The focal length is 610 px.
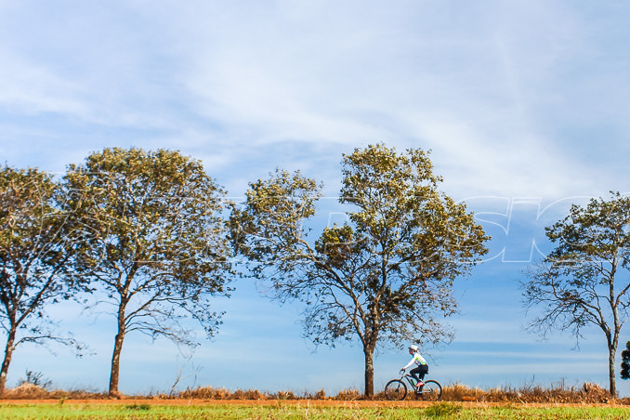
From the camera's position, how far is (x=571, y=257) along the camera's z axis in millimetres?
36024

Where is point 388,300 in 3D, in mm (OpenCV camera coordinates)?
(3919, 4753, 31782)

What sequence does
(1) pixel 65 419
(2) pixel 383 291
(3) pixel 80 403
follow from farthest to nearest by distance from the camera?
(2) pixel 383 291 > (3) pixel 80 403 > (1) pixel 65 419

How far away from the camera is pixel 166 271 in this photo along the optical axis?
3335cm

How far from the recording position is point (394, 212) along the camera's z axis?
105 feet

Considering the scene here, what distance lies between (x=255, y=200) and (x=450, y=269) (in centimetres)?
1109

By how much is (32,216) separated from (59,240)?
6.24ft

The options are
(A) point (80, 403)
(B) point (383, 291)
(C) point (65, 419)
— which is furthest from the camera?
(B) point (383, 291)

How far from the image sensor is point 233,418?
1096 centimetres

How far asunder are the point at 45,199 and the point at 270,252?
1320 cm

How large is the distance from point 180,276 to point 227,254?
268cm

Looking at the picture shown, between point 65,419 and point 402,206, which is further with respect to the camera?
point 402,206

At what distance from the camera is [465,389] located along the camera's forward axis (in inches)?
1013

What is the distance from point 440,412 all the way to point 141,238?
24017 mm

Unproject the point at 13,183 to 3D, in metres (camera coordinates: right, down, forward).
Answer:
(-16.59, -1.51, 35.32)

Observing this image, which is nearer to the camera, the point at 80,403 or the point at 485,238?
the point at 80,403

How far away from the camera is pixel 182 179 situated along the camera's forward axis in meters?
34.6

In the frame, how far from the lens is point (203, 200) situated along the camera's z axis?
3491cm

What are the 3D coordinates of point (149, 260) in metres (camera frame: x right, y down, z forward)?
(-8.66, 2.65, 33.07)

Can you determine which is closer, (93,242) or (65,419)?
(65,419)

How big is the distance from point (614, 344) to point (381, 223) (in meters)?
15.5

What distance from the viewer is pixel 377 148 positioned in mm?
33901

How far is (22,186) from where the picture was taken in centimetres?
3561
